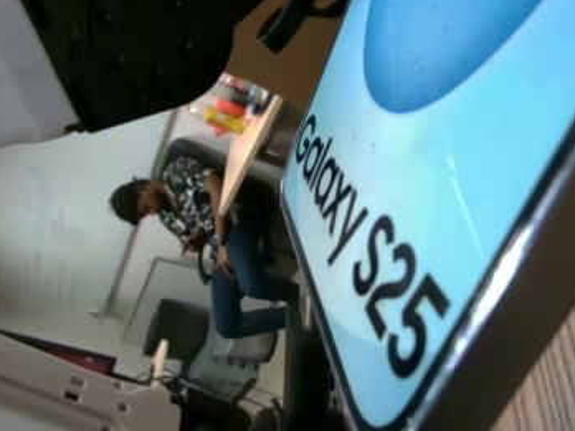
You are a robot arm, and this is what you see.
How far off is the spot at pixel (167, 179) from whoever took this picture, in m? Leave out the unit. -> 2.53
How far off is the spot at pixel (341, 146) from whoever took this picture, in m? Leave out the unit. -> 0.08
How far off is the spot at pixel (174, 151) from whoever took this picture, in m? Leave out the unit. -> 2.52
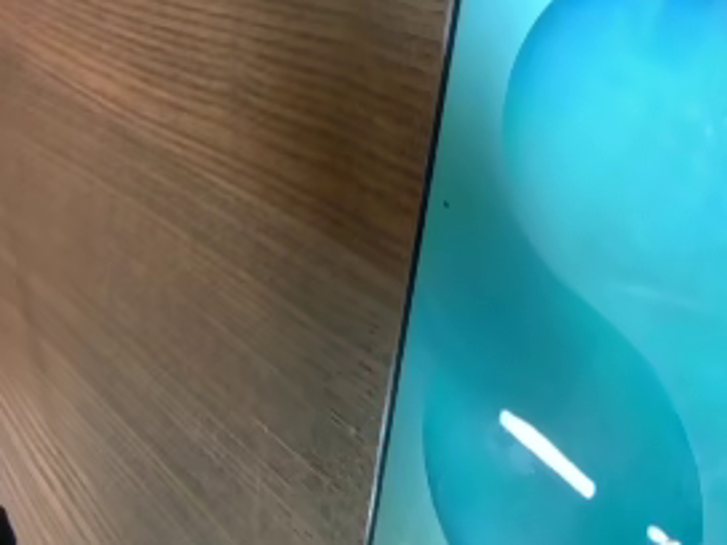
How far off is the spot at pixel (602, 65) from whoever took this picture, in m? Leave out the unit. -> 0.10
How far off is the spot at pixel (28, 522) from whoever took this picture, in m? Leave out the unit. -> 0.34
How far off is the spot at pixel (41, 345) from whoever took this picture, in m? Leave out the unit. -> 0.31
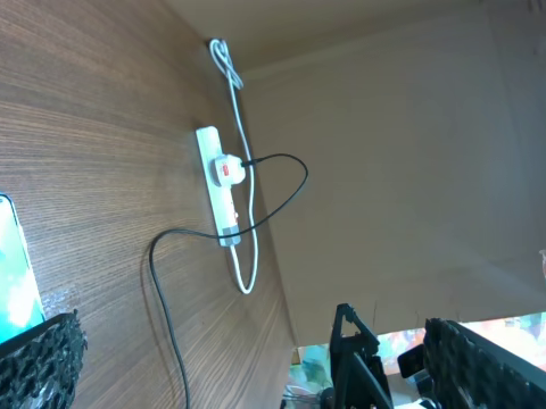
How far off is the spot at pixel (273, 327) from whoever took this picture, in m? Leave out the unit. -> 0.82
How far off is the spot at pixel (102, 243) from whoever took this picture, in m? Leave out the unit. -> 0.32
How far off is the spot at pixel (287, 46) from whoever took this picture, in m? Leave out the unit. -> 0.87
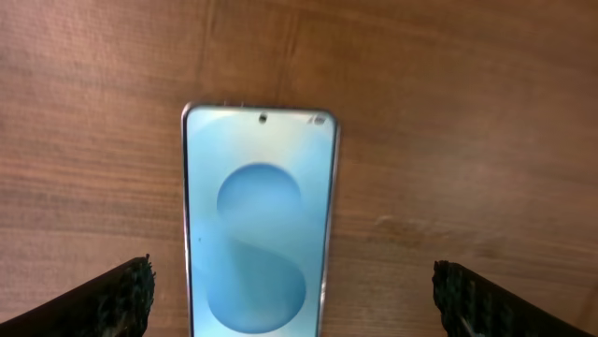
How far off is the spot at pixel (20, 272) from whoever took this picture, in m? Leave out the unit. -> 0.14
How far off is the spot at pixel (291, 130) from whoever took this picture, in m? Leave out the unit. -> 0.15
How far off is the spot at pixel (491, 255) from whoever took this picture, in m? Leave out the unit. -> 0.19
